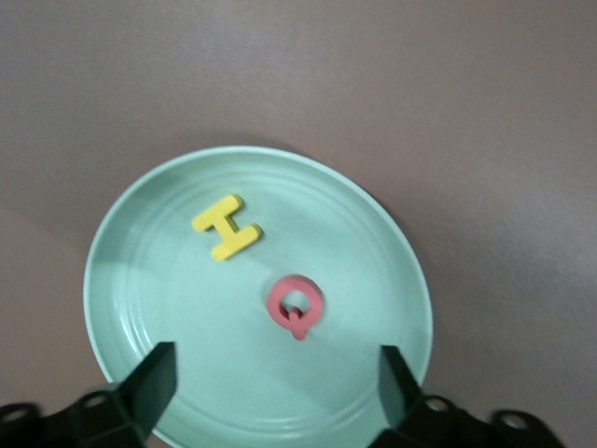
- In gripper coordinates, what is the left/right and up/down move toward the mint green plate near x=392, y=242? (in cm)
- right by 6 cm, up by 5 cm
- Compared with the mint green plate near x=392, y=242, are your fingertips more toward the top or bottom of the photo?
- bottom
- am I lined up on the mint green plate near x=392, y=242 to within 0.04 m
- no
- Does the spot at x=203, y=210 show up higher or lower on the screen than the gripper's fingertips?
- higher
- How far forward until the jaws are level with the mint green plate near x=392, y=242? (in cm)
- 3 cm
